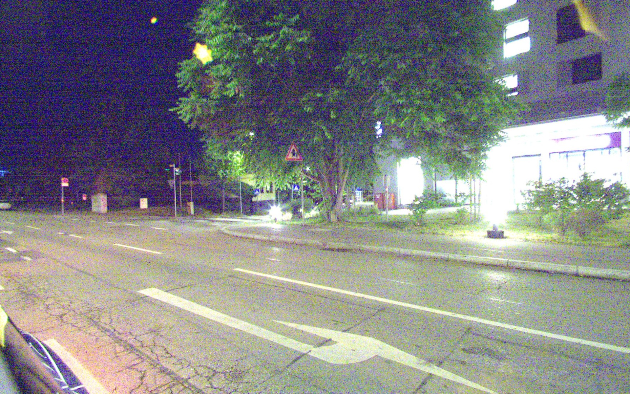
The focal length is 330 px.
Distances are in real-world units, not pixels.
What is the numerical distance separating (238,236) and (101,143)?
24856 millimetres

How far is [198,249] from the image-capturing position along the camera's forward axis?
29.5 ft

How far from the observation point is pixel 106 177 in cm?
2913

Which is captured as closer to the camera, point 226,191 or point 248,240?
point 248,240

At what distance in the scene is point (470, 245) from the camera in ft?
25.5

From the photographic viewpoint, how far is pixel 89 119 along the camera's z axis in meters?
30.7

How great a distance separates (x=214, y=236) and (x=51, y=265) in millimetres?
5518

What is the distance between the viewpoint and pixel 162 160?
31305 millimetres

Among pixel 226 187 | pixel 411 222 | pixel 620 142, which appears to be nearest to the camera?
pixel 411 222

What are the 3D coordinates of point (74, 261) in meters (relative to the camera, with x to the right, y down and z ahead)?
(-5.43, 1.47, 7.54)

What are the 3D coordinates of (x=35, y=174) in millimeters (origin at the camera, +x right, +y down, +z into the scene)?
(-30326, -2346, 36221)

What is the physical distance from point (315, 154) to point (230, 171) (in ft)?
64.6

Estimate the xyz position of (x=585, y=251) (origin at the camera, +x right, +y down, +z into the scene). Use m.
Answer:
(5.63, 1.11, 6.70)

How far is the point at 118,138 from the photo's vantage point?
103ft

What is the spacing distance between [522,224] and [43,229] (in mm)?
20816

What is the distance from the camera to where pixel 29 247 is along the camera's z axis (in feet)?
33.1

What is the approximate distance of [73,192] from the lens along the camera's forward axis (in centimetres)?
3891

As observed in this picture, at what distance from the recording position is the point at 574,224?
8.00 meters

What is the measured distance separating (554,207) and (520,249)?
12.5 ft

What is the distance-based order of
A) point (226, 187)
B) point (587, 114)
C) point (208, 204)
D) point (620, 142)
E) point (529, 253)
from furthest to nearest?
point (208, 204)
point (226, 187)
point (620, 142)
point (587, 114)
point (529, 253)

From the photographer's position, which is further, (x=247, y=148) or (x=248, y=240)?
(x=247, y=148)

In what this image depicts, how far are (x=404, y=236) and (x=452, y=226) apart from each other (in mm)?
2594

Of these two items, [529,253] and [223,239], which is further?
[223,239]
